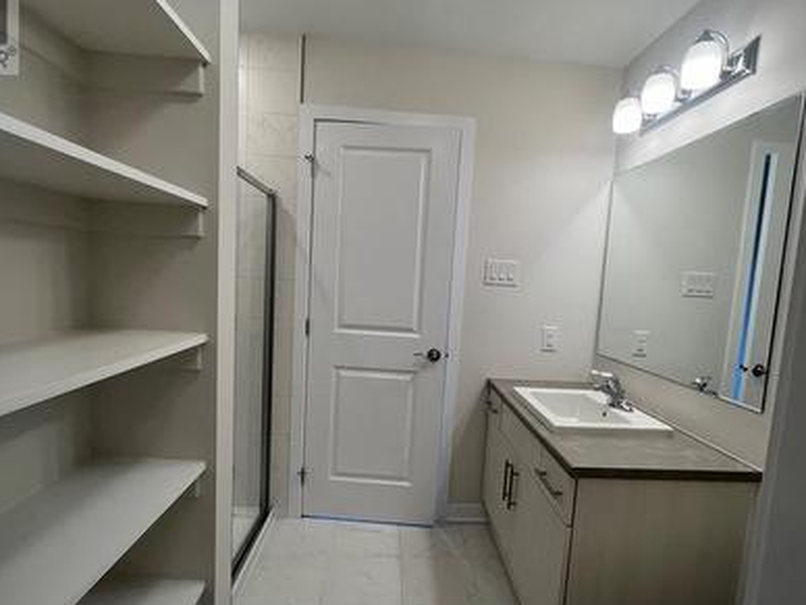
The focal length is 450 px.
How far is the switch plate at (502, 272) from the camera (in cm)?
237.7
